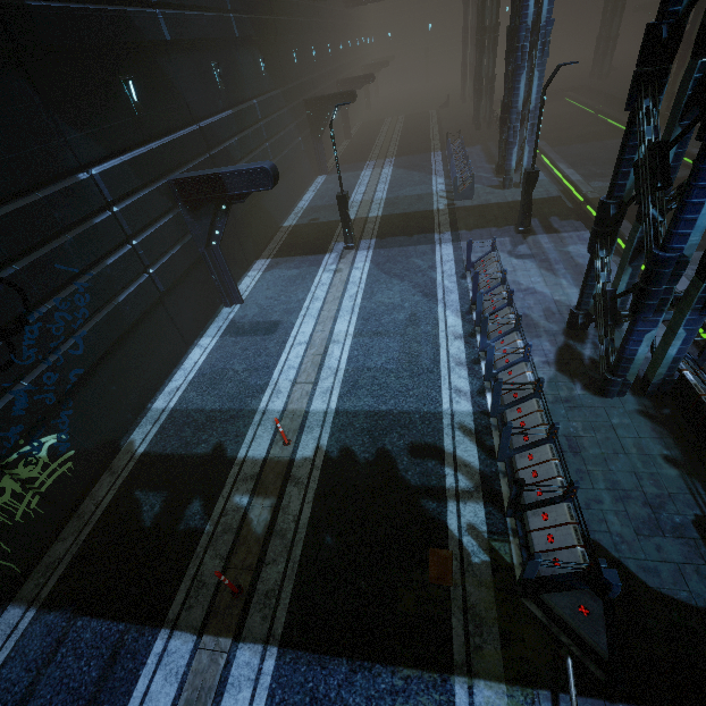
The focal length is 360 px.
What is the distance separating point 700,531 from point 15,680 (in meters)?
12.1

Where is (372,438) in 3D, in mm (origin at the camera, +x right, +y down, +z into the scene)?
(480, 2088, 8814)

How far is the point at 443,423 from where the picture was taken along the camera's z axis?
8.81 m

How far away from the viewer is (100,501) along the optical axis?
872 centimetres

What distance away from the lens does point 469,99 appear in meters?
43.6

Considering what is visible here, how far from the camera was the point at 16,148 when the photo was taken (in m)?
7.74

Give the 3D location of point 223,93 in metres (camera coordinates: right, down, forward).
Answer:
(-5.57, -11.09, 15.62)

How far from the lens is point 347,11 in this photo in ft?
132

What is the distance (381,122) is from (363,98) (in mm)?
12211

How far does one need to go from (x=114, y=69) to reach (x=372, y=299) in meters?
10.1

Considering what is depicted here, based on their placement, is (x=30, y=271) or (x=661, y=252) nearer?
(x=661, y=252)

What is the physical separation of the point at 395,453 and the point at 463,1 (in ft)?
165

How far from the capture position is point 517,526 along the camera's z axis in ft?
21.8

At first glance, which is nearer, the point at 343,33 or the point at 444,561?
the point at 444,561

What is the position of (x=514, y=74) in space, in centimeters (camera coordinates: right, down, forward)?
(733, -1262, 1656)

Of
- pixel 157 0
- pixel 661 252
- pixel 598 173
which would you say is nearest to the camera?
pixel 661 252

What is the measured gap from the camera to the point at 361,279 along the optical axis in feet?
48.6

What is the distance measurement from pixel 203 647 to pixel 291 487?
3060 millimetres

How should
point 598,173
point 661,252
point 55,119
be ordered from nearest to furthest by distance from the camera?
1. point 661,252
2. point 55,119
3. point 598,173

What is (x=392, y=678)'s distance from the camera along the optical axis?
215 inches

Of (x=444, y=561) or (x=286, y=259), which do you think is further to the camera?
(x=286, y=259)

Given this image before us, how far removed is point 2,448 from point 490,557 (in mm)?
9547

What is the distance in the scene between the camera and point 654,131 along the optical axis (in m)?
6.68
